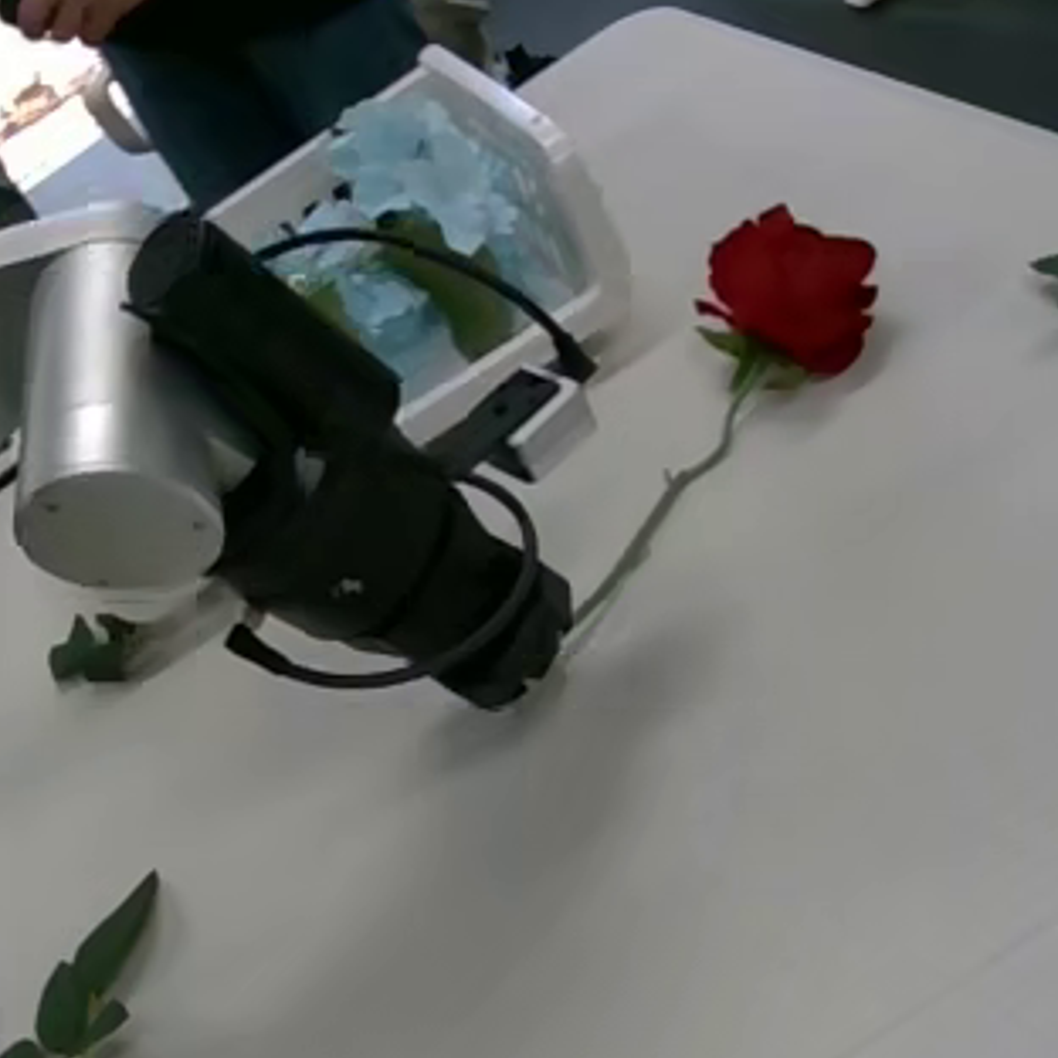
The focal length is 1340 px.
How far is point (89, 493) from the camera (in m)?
0.399
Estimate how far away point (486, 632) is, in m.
0.534
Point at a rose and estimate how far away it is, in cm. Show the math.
Pixel: (788, 289)
Opposite edges: (710, 253), (868, 321)
Span in the image = √((868 - 710)² + (321 - 253)²) = 172 px
Real span ≈ 9.3 cm
Depth = focal length × real span / span in the image = 1340 × 9.3 / 172 = 72.5 cm
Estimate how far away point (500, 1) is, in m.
3.529
